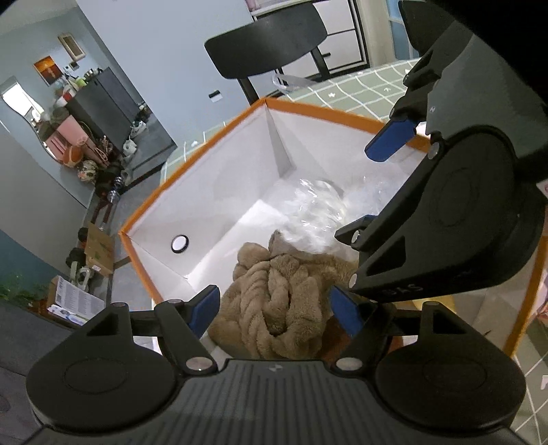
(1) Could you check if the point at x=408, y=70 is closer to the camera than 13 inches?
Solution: no
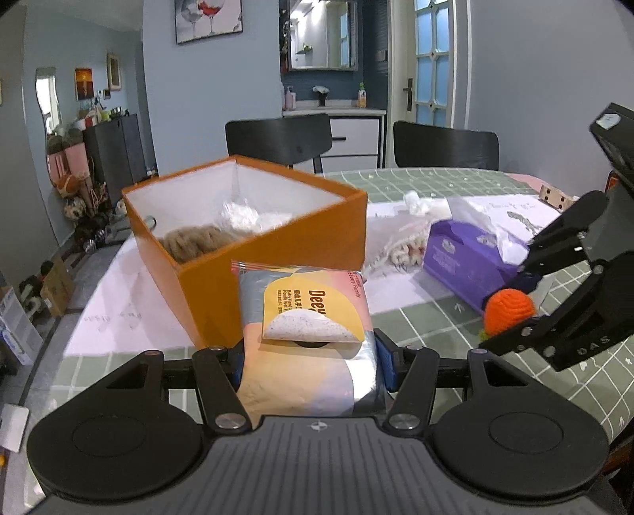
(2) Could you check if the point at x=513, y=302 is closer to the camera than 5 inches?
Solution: no
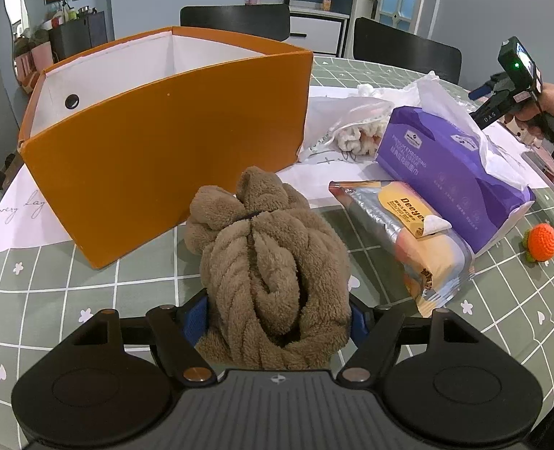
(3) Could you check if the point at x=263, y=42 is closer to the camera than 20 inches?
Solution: yes
